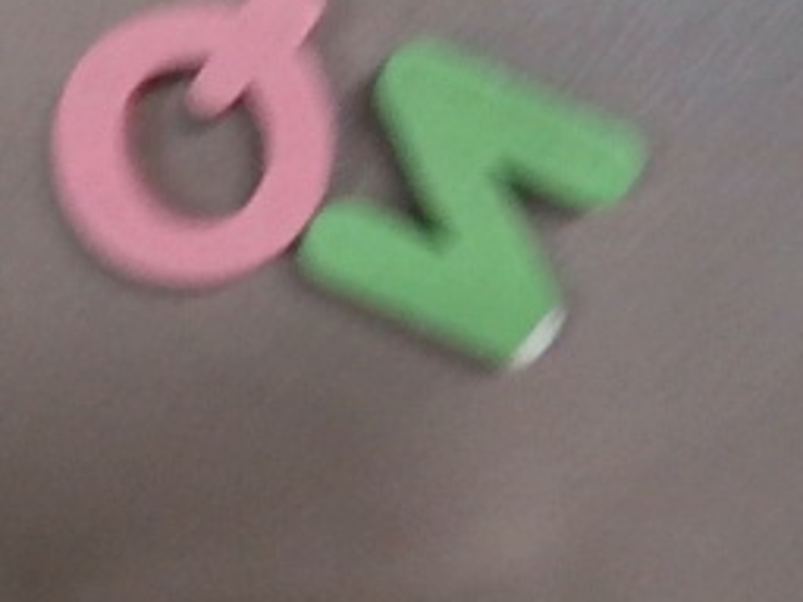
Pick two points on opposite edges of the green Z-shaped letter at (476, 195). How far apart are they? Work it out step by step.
True size ≈ 3.1 cm
Opposite edges: (414, 328), (530, 81)
Size in pixels = sqrt((530 - 414)^2 + (328 - 81)^2) = 273 px
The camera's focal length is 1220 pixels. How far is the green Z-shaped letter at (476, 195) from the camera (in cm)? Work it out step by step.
Depth = focal length * true size / size in pixels = 1220 * 3.1 / 273 = 13.9 cm
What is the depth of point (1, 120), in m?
0.15
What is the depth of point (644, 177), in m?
0.15
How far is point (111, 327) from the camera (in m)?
0.15
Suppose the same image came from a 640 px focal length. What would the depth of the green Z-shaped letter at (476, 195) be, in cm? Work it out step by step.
Depth = focal length * true size / size in pixels = 640 * 3.1 / 273 = 7.3 cm
